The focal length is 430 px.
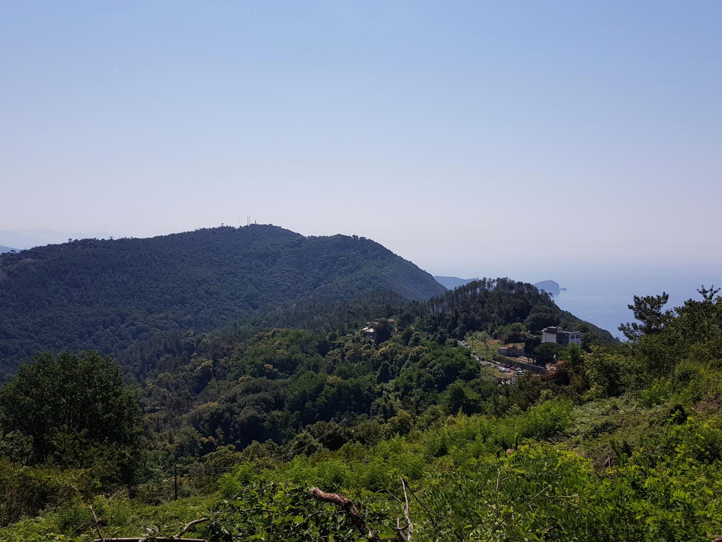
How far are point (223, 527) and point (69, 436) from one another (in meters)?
16.6

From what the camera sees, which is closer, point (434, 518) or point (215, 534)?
point (215, 534)

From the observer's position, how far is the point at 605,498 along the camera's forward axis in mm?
3164

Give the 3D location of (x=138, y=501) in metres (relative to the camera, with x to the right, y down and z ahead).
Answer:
(-6.95, 7.23, 13.45)

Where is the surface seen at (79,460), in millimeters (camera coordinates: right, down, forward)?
(-9814, 6647, 15015)

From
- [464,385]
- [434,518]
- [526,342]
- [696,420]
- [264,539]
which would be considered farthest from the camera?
[526,342]

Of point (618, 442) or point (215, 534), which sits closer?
point (215, 534)

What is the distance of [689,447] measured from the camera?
5086 mm

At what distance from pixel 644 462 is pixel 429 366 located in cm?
4814

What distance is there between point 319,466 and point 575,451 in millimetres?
6078

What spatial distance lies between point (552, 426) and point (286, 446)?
98.9 feet

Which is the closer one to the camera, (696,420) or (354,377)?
(696,420)

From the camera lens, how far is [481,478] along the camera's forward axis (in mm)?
4174

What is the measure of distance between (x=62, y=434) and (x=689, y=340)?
937 inches

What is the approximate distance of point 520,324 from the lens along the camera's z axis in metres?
61.2

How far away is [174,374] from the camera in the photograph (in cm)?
7420

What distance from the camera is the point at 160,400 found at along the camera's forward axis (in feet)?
209

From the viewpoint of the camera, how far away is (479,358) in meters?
54.8

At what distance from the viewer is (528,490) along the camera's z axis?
3.79 metres

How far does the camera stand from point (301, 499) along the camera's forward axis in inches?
137

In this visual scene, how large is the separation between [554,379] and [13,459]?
23.3 m

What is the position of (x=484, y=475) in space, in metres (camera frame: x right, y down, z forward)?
(1.23, 2.05, 4.28)

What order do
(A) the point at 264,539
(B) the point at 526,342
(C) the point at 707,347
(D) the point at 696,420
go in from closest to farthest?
(A) the point at 264,539, (D) the point at 696,420, (C) the point at 707,347, (B) the point at 526,342
